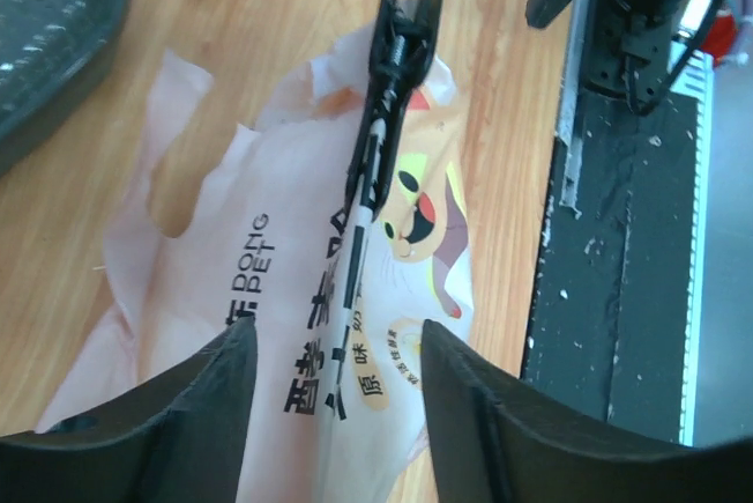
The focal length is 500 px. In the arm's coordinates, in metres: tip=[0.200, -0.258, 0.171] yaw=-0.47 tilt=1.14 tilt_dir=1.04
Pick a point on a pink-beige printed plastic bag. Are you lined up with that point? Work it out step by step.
Pink-beige printed plastic bag: at (253, 261)
Where the gripper would land if lowered straight down: (336, 331)
Gap right in the picture: about -0.027 m
Gap up in the picture: about 0.030 m
Picture right, in the arm's axes = (cos(yaw), sin(yaw)) = (cos(-0.47), sin(-0.47)) = (0.892, -0.453)
Picture up, in the arm's axes = (-sin(yaw), cos(yaw)) = (0.453, 0.892)
Move = gap right * picture right + gap up * picture up = -0.027 * (0.892, -0.453) + 0.030 * (0.453, 0.892) = (-0.010, 0.039) m
Goal = tip + move = (0.200, -0.258) + (-0.010, 0.039) = (0.190, -0.219) m
Length of the move = sqrt((-0.010)^2 + 0.039^2) = 0.040 m
Lined up (within 0.02 m)? 0.040 >= 0.02, so no
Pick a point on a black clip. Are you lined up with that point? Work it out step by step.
Black clip: at (403, 41)
Where the gripper would land if lowered straight down: (336, 331)
Gap right in the picture: about 0.021 m
Gap up in the picture: about 0.102 m
Picture right, in the arm's axes = (cos(yaw), sin(yaw)) = (cos(-0.47), sin(-0.47)) = (0.892, -0.453)
Picture up, in the arm's axes = (-sin(yaw), cos(yaw)) = (0.453, 0.892)
Move = gap right * picture right + gap up * picture up = 0.021 * (0.892, -0.453) + 0.102 * (0.453, 0.892) = (0.065, 0.081) m
Goal = tip + move = (0.200, -0.258) + (0.065, 0.081) = (0.265, -0.177) m
Length of the move = sqrt(0.065^2 + 0.081^2) = 0.104 m
Lined up (within 0.02 m)? 0.104 >= 0.02, so no
